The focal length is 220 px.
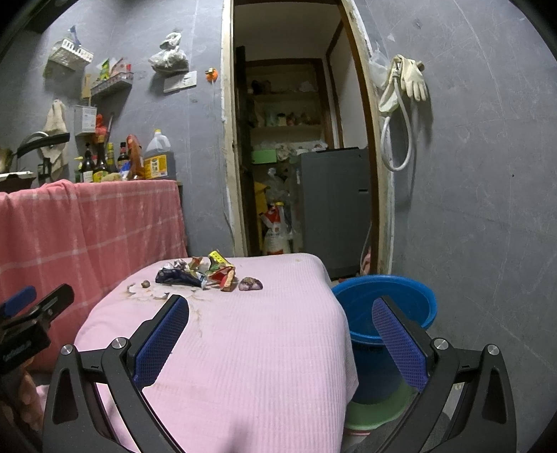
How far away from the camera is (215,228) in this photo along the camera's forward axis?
37.19 inches

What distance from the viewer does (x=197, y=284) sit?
0.385 m

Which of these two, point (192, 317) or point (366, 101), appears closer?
point (192, 317)

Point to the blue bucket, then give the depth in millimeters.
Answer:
[415,290], 452 millimeters

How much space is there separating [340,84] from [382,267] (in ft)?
5.355

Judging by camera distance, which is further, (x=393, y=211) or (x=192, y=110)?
(x=393, y=211)

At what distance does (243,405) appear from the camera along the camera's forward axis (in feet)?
0.464

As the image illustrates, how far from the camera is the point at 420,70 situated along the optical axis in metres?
0.592

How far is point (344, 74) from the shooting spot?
1.488 meters

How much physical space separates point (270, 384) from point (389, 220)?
0.979m

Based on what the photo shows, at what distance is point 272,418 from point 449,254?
2.780ft

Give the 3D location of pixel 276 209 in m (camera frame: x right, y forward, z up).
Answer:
(-0.020, 1.878, 0.150)

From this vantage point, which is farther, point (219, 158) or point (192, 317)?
point (219, 158)

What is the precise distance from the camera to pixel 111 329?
9.16 inches

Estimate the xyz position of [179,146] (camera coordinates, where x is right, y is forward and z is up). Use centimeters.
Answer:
(-44.5, 86.5, 36.2)

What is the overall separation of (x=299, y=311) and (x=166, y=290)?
249 mm

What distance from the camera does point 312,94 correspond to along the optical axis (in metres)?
1.978

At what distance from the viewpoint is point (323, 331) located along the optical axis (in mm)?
248
